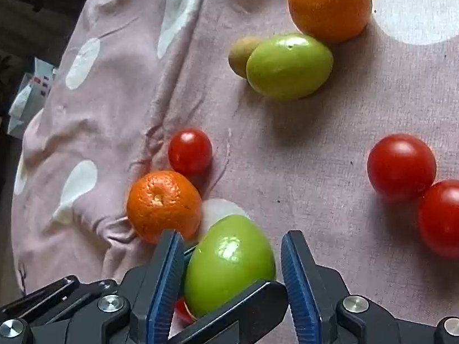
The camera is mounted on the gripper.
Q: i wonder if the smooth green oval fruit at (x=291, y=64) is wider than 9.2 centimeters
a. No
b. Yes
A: a. No
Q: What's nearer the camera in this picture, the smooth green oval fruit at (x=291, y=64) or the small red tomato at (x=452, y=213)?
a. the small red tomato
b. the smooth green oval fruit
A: a. the small red tomato
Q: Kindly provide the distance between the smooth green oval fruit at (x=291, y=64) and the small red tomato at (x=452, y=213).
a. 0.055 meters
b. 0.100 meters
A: b. 0.100 meters
